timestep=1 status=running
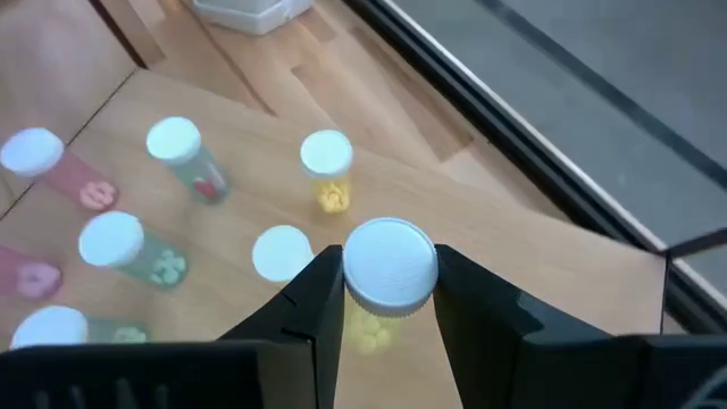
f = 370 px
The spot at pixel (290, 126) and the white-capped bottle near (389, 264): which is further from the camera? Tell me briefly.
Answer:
It would be the spot at pixel (290, 126).
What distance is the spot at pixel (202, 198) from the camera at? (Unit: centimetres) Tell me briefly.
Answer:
Around 23 centimetres.
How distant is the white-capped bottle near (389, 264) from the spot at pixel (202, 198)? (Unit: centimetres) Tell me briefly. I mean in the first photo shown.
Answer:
The distance is about 18 centimetres.
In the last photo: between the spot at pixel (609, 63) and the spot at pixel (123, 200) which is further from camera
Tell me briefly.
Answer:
Looks like the spot at pixel (609, 63).
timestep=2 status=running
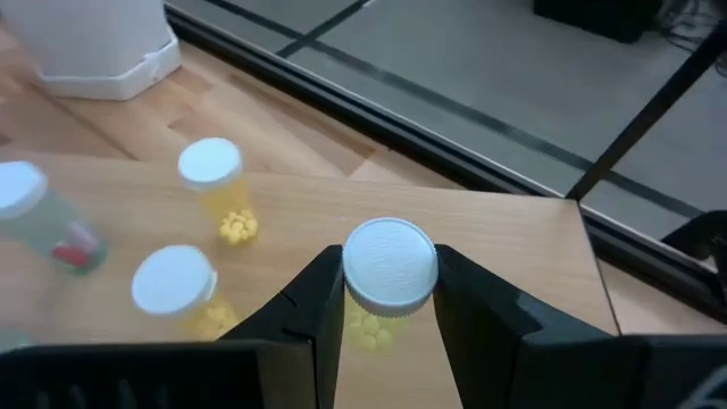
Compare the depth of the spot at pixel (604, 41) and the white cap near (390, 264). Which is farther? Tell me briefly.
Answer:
the spot at pixel (604, 41)
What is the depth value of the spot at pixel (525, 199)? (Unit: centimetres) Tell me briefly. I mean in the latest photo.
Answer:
Estimated at 23 centimetres.
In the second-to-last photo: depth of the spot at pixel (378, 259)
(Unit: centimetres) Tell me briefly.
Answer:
9 centimetres, roughly.
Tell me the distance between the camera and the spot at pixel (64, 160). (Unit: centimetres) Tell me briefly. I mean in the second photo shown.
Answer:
24 centimetres or so.
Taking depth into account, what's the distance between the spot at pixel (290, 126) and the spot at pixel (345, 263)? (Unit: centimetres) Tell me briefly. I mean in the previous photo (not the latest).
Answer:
About 19 centimetres apart.
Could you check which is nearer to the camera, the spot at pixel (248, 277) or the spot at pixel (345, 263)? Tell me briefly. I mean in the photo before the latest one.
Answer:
The spot at pixel (345, 263) is closest.
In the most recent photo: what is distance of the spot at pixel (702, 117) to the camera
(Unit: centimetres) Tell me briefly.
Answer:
Maybe 173 centimetres.
